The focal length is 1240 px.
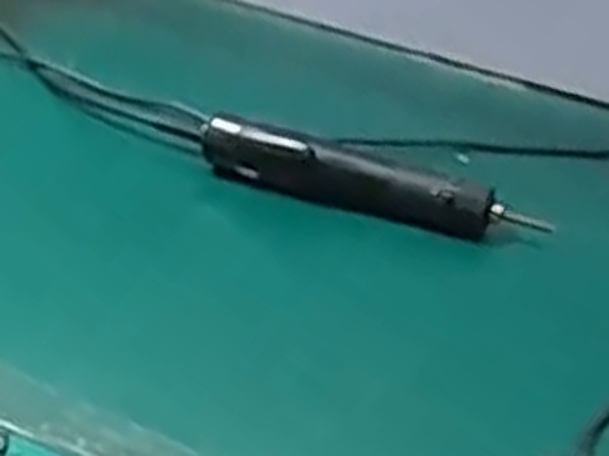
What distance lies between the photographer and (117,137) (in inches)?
34.83

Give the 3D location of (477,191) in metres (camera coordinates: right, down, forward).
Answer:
(0.110, -0.023, 0.782)

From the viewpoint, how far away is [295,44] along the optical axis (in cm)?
102.0

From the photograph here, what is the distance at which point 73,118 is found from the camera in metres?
0.909

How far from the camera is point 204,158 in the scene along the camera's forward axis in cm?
84.9

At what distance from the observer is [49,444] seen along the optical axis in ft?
1.938

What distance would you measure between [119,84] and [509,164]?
30.5 cm

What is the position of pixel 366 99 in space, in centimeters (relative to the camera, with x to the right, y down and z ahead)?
(4.8, -9.9, 94.7)

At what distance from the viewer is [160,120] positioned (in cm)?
89.9

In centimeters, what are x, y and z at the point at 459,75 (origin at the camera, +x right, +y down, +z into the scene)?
(12.6, -12.5, 100.7)

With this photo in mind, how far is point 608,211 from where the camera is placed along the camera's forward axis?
0.842 metres

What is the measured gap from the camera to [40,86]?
951 millimetres

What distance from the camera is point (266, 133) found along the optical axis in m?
0.824
